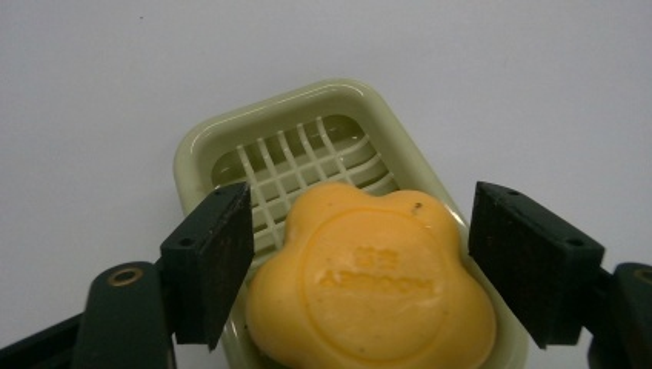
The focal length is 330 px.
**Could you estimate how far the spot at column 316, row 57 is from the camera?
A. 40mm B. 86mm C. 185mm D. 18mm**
C.

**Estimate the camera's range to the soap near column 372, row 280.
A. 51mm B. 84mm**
B.

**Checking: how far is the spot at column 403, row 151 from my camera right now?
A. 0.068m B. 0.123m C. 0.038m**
B.

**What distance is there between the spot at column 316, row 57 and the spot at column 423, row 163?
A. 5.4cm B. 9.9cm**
B.

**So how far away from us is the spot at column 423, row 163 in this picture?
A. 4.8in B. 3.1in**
A.

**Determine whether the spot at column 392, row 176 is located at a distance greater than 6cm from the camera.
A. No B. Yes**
B.

